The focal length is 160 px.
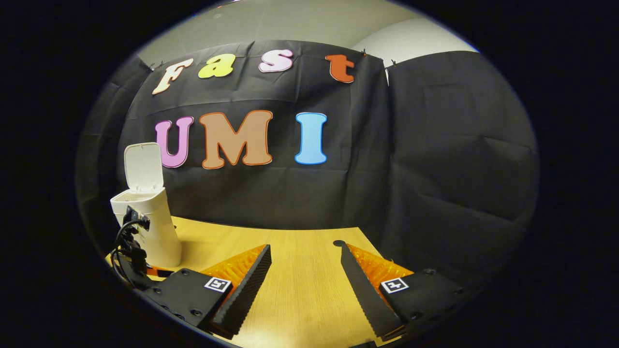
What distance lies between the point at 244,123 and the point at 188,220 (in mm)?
679

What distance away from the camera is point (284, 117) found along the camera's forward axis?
2.268ft

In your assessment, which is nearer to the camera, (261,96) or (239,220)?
(261,96)

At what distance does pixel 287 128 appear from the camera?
0.71 meters

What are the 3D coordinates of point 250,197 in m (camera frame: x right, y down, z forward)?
(-0.261, 0.048, 0.753)

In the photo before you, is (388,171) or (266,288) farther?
(388,171)

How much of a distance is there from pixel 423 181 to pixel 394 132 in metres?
0.36

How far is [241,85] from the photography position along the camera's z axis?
0.62 metres

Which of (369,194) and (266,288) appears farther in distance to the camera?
(369,194)

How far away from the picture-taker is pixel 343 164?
2.552 feet

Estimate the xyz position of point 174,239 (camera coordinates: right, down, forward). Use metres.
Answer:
(-0.458, 0.204, 0.396)

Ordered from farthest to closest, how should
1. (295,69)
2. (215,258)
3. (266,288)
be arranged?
(295,69) → (215,258) → (266,288)

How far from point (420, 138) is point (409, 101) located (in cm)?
25.9

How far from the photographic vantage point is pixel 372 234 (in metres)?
0.90

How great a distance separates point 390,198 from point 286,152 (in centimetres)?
64.4

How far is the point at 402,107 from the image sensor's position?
660mm

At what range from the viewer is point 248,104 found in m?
0.65

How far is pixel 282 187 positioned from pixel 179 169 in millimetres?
588

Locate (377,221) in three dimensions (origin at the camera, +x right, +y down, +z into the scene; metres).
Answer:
(0.452, 0.220, 0.883)

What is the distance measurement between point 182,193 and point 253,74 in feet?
2.73

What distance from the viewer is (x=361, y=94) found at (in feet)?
2.31

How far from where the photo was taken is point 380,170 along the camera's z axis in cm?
81.1

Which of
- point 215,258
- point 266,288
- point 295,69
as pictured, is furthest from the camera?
point 295,69
